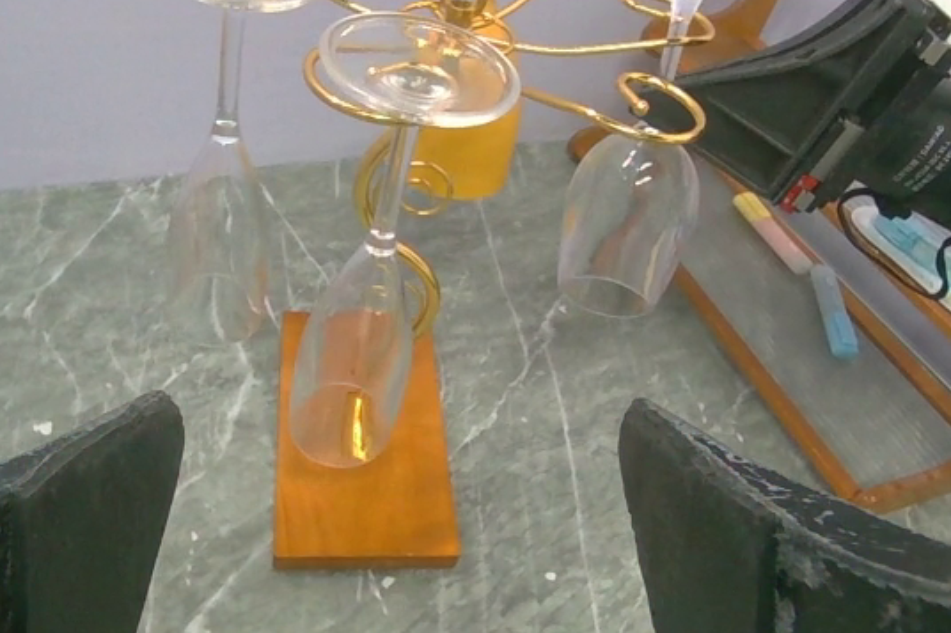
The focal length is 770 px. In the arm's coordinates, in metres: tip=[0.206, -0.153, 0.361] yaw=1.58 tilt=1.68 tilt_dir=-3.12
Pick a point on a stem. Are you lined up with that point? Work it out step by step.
Stem: pixel (387, 229)
Going straight down, the gripper lands: below the picture
Error right in the picture ≈ 0.003 m
Error up in the picture ≈ 0.154 m
Picture right, in the arm's axes = (cos(yaw), sin(yaw)) = (cos(1.58), sin(1.58)) = (-0.009, 1.000)
Picture up, in the arm's axes = (-sin(yaw), cos(yaw)) = (-1.000, -0.009)
Move = error right · picture right + error up · picture up = 0.003 · (-0.009, 1.000) + 0.154 · (-1.000, -0.009) = (-0.154, 0.002) m
Goal = tip + move = (0.206, -0.153) + (-0.154, 0.002) = (0.052, -0.151) m
Distance to move = √((-0.154)² + 0.002²) = 0.154 m
Lined up (within 0.02 m)? 0.154 ≥ 0.02, so no
